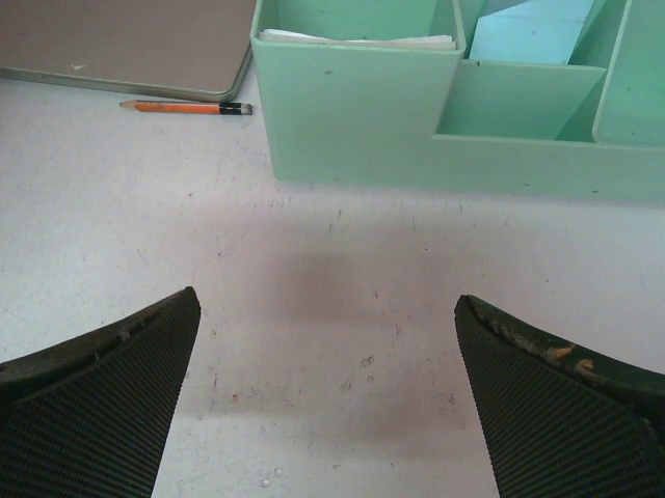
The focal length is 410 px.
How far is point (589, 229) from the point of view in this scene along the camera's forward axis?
23.1 cm

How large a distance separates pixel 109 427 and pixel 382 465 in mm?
120

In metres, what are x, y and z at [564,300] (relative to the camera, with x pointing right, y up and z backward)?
(0.120, -0.024, -0.211)

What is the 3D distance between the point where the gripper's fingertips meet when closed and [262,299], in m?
0.07

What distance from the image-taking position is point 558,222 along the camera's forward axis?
23.2 centimetres

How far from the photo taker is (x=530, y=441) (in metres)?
0.09

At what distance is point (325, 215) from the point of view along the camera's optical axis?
0.23 m

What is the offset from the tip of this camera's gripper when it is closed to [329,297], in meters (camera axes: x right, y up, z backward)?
(0.001, -0.005, -0.058)

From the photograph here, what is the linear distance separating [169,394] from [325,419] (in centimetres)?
7.9

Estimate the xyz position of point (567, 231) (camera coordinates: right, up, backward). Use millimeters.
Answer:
(133, 12, -230)

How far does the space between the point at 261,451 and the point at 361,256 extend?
105 millimetres

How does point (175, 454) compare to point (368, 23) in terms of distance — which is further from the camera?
point (368, 23)

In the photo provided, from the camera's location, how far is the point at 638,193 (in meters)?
0.23

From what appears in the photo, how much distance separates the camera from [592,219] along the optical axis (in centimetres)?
23.4

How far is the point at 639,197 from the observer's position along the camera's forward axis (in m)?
0.23

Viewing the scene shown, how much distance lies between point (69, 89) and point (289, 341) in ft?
0.75

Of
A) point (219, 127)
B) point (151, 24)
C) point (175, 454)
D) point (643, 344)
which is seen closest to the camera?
point (175, 454)

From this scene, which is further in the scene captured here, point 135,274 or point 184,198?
point 184,198

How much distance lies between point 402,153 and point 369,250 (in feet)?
0.17

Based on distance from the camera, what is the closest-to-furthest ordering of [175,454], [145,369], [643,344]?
[145,369] < [175,454] < [643,344]

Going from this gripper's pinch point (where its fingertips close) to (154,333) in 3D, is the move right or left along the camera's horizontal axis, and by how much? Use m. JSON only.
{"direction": "left", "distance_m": 0.047}

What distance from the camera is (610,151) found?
200 mm

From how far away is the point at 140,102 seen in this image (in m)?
0.26

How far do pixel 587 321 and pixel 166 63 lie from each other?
0.29 metres

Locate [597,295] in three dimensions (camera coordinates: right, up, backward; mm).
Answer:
(139, -22, -212)

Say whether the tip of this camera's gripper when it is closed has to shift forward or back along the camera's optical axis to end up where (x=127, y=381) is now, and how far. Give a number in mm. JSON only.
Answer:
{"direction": "back", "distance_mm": 52}

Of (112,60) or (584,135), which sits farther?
(112,60)
